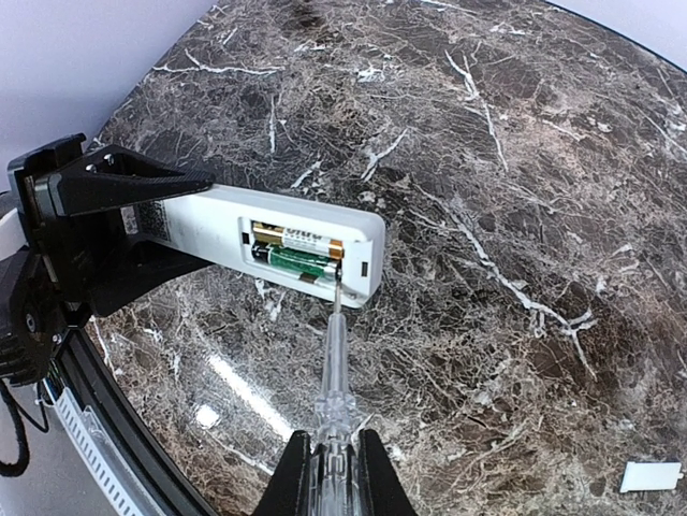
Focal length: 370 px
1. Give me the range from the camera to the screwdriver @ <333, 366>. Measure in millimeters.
106 millimeters
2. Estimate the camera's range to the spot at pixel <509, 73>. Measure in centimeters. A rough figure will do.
33 centimeters
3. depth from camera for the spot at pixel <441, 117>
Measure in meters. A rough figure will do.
0.34 meters
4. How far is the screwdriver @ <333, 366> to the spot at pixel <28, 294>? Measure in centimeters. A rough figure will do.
12 centimeters
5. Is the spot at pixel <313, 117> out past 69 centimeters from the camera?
no
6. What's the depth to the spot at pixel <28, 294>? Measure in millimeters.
112 millimeters
